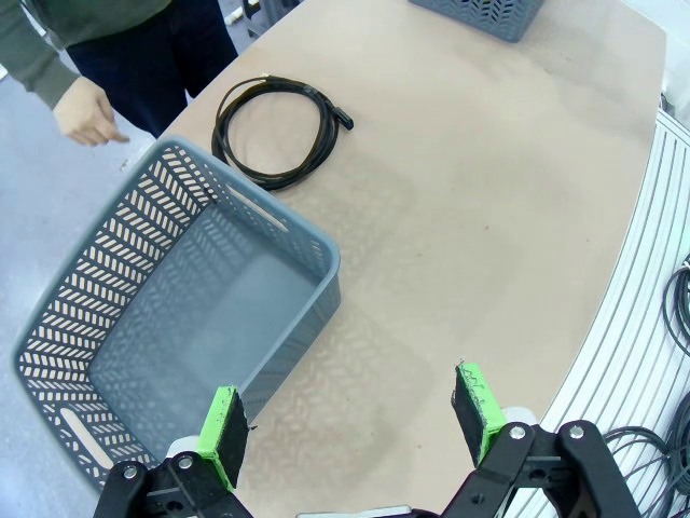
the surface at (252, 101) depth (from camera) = 49cm.
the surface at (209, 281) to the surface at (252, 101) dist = 25cm.
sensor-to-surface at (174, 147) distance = 34cm.
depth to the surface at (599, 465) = 7cm.
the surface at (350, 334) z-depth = 39cm.
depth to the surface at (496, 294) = 39cm.
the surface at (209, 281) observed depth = 42cm.
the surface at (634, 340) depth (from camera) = 49cm.
